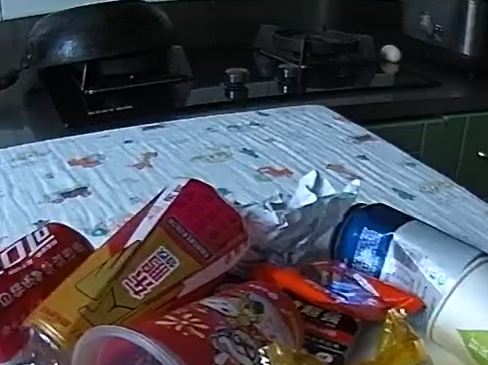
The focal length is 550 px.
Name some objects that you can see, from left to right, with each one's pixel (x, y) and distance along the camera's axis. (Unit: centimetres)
1. red yellow drink carton: [179, 244]; 31.9 cm
2. blue can: [362, 241]; 36.9 cm

